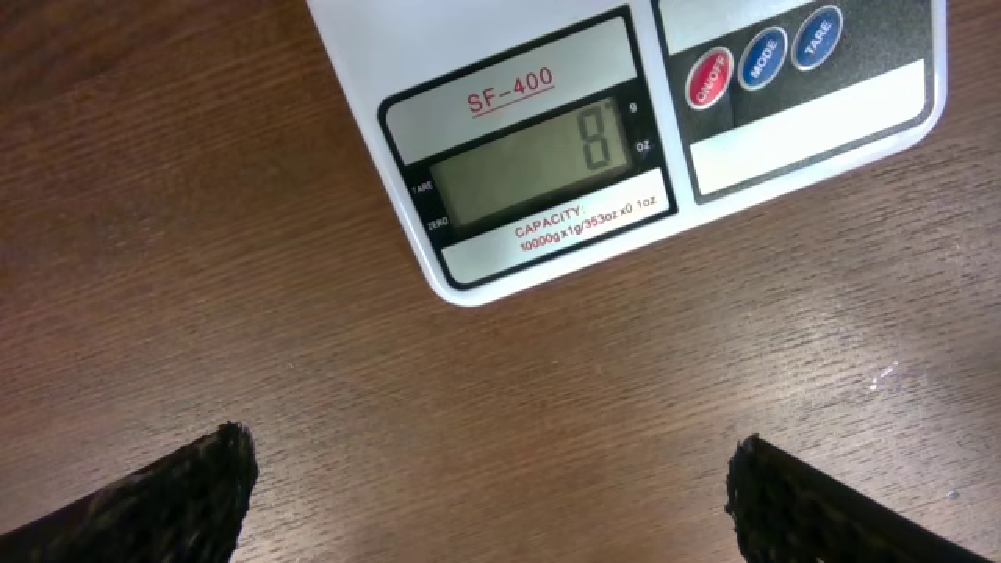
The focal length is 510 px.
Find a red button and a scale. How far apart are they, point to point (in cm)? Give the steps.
Red button: pixel (710, 75), depth ~ 13.3 cm
Scale: pixel (582, 124), depth ~ 13.6 cm
Difference in the image plane ~ 3.6 cm
Depth difference = 13.6 - 13.3 = 0.3 cm
Distance = sqrt(difference in the image plane**2 + depth difference**2) = sqrt(3.6**2 + 0.3**2) = 3.6 cm
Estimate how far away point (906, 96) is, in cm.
13.7
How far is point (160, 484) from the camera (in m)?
0.072
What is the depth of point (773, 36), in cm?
13.1
